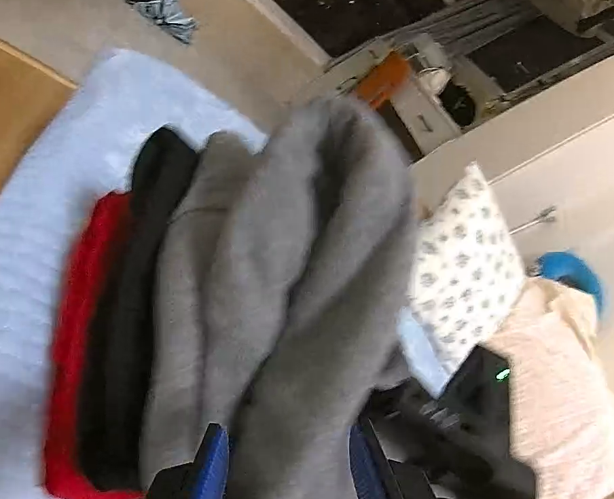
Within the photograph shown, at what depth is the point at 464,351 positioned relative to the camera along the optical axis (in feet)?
3.47

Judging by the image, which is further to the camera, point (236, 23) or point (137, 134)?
point (236, 23)

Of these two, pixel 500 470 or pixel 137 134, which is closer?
pixel 500 470

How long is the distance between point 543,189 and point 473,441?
1.49 meters

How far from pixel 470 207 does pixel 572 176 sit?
28.68 inches

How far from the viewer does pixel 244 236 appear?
19.9cm

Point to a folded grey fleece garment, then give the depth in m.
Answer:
[316,296], 0.202 m

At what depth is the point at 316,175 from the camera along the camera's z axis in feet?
0.69

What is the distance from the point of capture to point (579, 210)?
147.6 cm

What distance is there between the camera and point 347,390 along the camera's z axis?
18.1cm

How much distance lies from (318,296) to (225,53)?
2504 mm

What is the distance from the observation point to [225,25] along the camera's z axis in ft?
7.24

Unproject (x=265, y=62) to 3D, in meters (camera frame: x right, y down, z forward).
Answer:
(-0.240, -1.194, 2.448)

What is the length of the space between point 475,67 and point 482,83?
161mm

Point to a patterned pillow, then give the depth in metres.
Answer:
(465, 269), 1.006 metres

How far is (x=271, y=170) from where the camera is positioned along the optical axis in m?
0.20

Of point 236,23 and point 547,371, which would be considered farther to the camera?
point 236,23

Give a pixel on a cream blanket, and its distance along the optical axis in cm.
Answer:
[574,391], 99.5 cm

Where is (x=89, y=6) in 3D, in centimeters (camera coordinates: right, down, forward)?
(-93.8, -116.2, 148.4)

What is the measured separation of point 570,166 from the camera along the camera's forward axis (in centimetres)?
134.8
